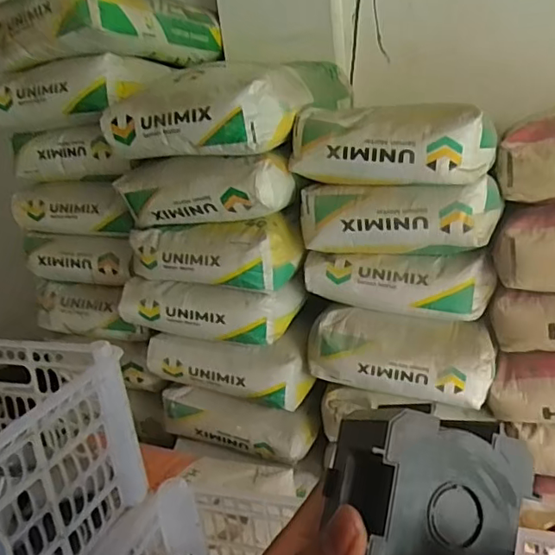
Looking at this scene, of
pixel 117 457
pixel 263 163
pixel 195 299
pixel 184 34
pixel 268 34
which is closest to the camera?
pixel 117 457

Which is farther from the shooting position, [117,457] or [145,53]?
[145,53]

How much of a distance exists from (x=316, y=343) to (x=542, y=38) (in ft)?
3.271

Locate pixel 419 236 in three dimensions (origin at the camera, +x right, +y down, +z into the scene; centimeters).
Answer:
(24.8, -7.2, 94.7)

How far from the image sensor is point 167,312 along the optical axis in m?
1.124

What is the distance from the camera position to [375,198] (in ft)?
3.146

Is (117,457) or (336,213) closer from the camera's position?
(117,457)

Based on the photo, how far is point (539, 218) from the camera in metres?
0.912

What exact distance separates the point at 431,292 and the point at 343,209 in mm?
222

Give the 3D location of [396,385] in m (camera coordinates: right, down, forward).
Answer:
(0.222, 0.201, 1.011)

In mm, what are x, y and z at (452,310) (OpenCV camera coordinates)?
(323, 60, 994)

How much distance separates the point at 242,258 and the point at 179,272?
5.77 inches

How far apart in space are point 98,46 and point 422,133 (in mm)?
745

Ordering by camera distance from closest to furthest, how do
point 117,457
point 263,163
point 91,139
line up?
point 117,457
point 263,163
point 91,139

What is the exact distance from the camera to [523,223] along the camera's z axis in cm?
91.1

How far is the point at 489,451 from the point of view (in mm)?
210

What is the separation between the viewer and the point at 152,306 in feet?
3.722

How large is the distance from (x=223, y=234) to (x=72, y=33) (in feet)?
1.807

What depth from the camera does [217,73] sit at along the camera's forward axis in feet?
3.322

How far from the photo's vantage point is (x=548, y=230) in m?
0.887

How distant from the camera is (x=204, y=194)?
102.6cm

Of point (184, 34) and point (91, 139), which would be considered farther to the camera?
point (184, 34)

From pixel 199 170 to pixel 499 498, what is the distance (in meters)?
0.898
